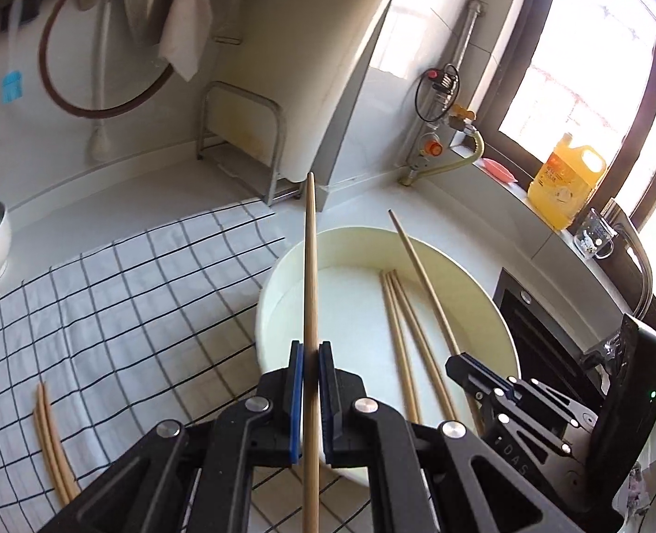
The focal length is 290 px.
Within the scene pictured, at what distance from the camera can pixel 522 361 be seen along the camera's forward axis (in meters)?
0.465

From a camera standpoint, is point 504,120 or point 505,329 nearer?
point 505,329

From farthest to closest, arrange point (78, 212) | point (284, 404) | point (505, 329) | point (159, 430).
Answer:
point (78, 212)
point (505, 329)
point (284, 404)
point (159, 430)

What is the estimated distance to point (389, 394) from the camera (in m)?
0.255

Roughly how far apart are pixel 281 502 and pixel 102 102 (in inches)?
21.37

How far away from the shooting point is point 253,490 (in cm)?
17.4

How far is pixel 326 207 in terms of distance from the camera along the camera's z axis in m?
0.475

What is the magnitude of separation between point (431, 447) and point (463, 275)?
31.1 centimetres

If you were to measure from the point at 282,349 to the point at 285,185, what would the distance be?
288 mm

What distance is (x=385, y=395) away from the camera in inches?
9.96

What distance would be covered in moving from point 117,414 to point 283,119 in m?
0.383

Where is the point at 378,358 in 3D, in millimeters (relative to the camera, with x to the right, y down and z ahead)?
(53, 95, 279)

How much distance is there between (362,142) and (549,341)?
0.563 m

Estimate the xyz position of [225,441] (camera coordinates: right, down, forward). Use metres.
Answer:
(-0.025, 0.044, 0.058)

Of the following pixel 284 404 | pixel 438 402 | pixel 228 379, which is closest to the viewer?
pixel 284 404

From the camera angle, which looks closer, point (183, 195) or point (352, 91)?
point (352, 91)

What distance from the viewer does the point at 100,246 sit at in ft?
0.864

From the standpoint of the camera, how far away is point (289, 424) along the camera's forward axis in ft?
0.231

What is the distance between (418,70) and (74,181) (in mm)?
628

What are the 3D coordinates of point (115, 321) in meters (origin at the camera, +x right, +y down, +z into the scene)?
(-0.222, 0.056, 0.234)

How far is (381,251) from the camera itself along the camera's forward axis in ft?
1.165

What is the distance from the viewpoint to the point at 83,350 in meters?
0.197

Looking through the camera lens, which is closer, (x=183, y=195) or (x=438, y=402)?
(x=438, y=402)
